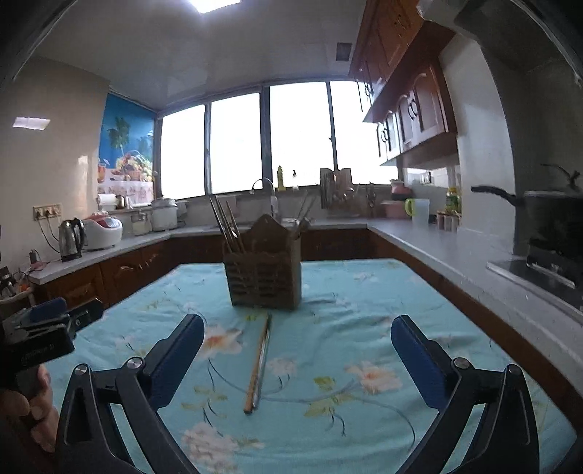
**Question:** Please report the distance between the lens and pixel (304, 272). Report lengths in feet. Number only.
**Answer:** 2.1

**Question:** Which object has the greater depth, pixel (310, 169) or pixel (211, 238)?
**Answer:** pixel (310, 169)

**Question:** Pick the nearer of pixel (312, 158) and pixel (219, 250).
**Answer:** pixel (219, 250)

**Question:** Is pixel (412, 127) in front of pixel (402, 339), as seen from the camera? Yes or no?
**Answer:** No

